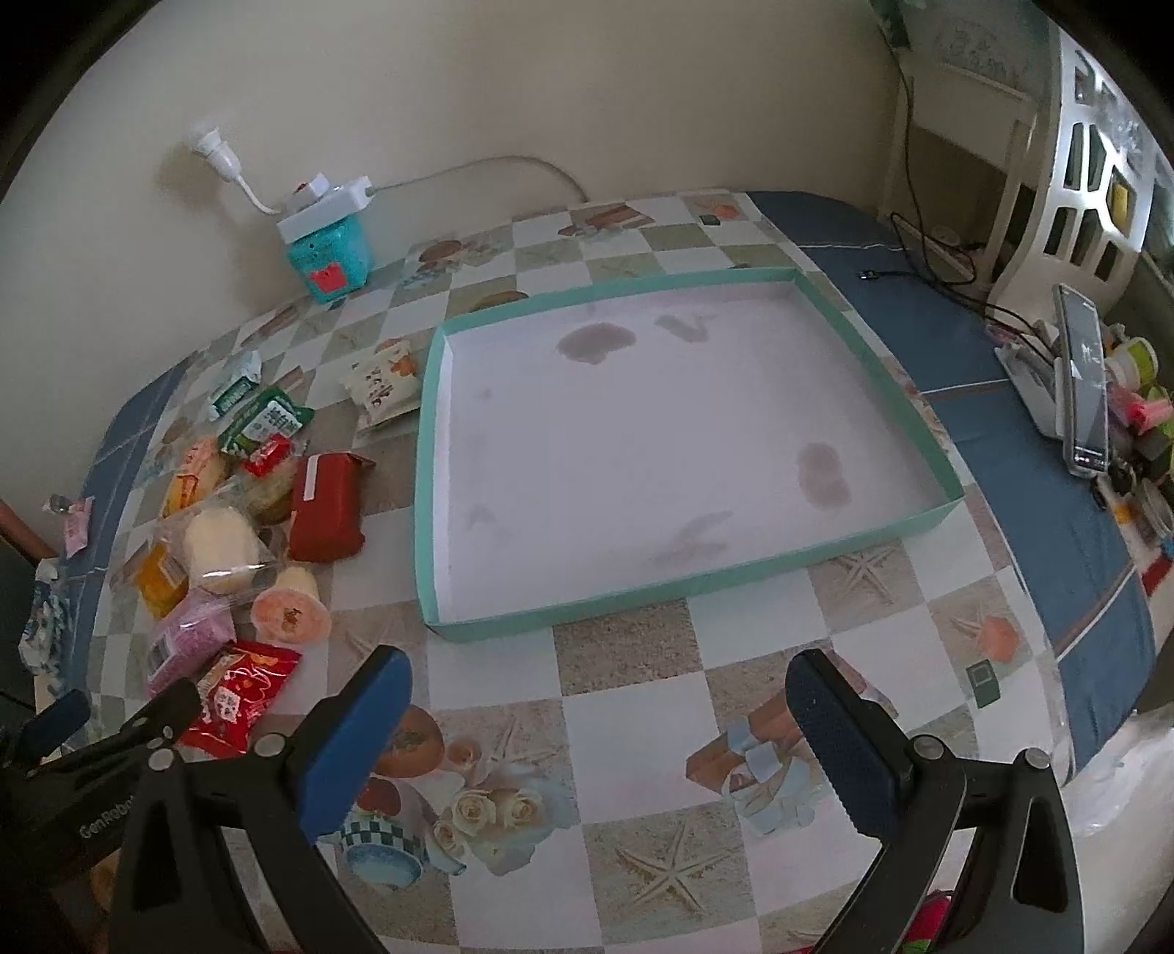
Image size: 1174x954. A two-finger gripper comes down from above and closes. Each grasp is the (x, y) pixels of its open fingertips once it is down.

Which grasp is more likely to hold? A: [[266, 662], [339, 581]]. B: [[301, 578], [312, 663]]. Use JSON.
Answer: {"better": "B", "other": "blocked"}

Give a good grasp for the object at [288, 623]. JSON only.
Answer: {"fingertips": [[297, 677], [302, 571]]}

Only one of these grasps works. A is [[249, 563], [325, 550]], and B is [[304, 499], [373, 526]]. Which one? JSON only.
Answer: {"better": "B", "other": "finger_hits_object"}

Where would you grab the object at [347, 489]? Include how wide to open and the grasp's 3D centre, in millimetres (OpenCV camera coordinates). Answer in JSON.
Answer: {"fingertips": [[285, 548], [376, 525]], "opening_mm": 74, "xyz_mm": [-167, 12, 246]}

